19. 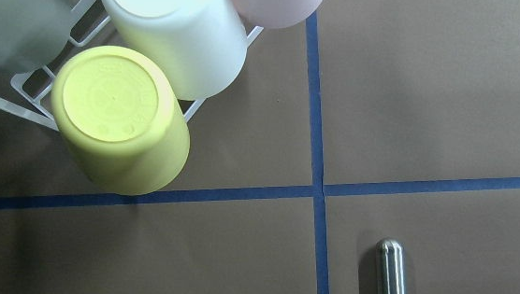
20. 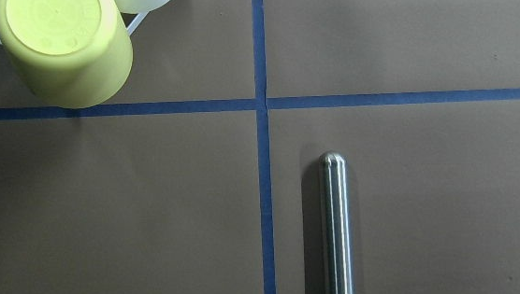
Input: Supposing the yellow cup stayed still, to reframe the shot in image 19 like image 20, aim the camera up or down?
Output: Down
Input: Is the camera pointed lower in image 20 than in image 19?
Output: Yes
